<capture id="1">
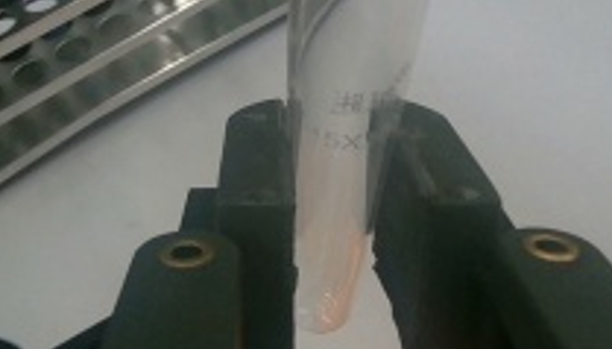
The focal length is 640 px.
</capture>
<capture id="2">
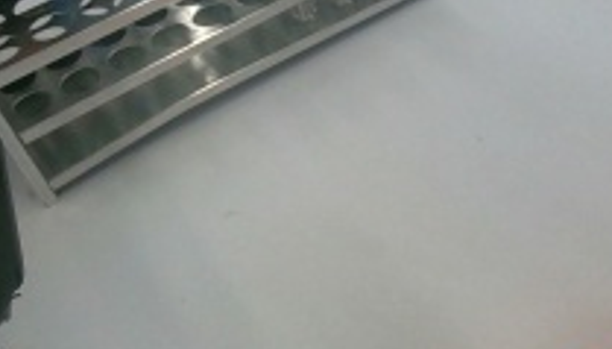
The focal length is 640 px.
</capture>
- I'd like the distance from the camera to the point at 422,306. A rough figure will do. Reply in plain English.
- The point at 422,306 lies at roughly 0.23 m from the camera.
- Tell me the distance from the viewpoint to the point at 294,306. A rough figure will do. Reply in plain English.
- The point at 294,306 sits 0.24 m from the camera.
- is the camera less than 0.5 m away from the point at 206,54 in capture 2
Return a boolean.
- True
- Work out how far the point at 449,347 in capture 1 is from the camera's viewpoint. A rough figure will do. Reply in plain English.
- The distance from the camera to the point at 449,347 in capture 1 comes out to 0.09 m.
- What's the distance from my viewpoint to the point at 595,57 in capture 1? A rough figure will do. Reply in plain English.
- The camera sees the point at 595,57 in capture 1 at a depth of 0.30 m.
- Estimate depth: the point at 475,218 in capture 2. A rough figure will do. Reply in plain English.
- The distance between the lens and the point at 475,218 in capture 2 is 0.25 m.
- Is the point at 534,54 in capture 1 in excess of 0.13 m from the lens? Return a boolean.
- True
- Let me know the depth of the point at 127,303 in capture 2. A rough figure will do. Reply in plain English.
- The point at 127,303 in capture 2 has a depth from the camera of 0.25 m.
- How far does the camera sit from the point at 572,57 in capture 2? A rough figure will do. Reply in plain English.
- The depth at the point at 572,57 in capture 2 is 0.31 m.
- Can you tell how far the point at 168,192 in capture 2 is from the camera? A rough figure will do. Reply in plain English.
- The estimated depth of the point at 168,192 in capture 2 from the camera is 0.29 m.
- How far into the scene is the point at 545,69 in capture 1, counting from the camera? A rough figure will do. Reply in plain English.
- The camera sees the point at 545,69 in capture 1 at a depth of 0.30 m.
